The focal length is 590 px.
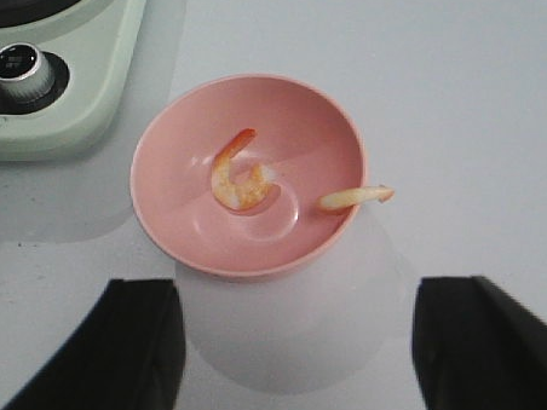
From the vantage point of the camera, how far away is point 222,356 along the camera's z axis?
35.3 cm

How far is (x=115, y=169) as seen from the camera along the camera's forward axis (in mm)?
414

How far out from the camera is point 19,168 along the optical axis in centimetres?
41.7

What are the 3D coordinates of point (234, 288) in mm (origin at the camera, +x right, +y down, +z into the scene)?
(-24, 51, 372)

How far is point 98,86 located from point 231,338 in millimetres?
175

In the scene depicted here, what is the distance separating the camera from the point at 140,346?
3.68 inches

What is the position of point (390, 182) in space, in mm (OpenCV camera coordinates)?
(78, -15, 398)

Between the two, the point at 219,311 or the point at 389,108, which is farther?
the point at 389,108

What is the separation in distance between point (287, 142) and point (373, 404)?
0.168 meters

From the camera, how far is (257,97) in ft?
1.245

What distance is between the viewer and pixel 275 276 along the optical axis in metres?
0.316

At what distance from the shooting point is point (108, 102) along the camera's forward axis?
0.376 metres

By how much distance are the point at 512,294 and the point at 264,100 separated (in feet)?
0.630

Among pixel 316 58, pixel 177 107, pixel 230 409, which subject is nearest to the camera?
pixel 230 409

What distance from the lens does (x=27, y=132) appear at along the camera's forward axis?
14.12 inches

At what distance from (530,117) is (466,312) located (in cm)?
35.6

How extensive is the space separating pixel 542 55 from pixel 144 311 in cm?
42.5

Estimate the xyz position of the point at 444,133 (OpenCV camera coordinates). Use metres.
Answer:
(0.120, -0.050, 0.412)

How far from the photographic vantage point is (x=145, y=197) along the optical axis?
13.51 inches

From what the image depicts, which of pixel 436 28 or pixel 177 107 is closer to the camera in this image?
pixel 177 107

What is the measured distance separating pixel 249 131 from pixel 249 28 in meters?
0.116

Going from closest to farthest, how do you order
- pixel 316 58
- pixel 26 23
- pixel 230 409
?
pixel 230 409 → pixel 26 23 → pixel 316 58

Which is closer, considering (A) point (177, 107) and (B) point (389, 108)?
(A) point (177, 107)
